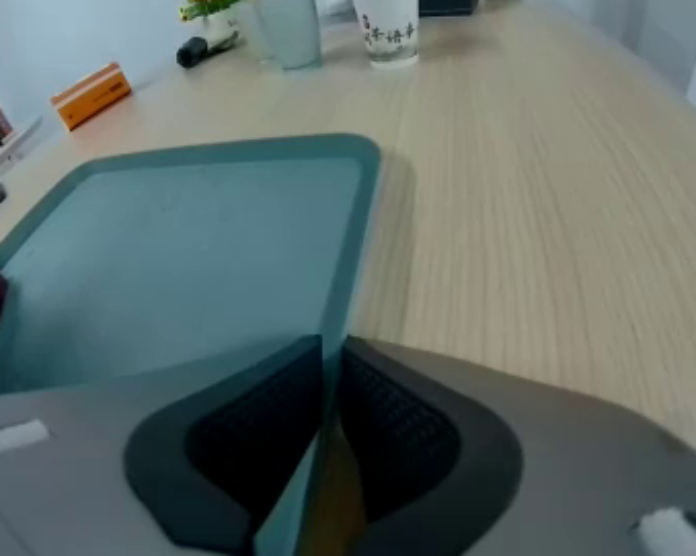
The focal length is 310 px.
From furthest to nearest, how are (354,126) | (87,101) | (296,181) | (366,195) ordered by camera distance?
(87,101) → (354,126) → (296,181) → (366,195)

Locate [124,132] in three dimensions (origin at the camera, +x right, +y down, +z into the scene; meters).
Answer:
(-0.310, -0.182, 0.332)

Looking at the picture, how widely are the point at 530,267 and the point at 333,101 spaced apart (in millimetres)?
220

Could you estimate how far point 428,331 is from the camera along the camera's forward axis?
0.391ft

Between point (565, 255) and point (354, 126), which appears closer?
point (565, 255)

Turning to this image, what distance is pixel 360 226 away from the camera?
153mm

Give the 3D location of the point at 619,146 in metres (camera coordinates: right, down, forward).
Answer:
(0.170, -0.069, 0.145)

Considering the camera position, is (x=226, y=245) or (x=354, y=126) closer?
(x=226, y=245)

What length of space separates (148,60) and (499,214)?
1.28 m

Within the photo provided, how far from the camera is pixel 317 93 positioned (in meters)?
0.27

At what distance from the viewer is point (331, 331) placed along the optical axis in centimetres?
13.7

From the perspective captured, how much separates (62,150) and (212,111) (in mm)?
321

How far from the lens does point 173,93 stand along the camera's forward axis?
0.39m

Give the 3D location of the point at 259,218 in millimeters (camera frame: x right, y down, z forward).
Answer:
(-51, -33, 172)

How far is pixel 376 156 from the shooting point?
0.563 ft

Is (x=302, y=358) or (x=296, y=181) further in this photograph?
(x=296, y=181)

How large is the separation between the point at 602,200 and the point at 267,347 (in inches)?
6.94

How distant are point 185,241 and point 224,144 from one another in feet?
0.28

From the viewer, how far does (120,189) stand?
22.7 cm

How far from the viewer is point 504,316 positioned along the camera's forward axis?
0.12m

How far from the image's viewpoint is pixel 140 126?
1.090ft

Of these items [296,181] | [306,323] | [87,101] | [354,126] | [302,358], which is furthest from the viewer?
[87,101]

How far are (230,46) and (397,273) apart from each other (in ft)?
2.29
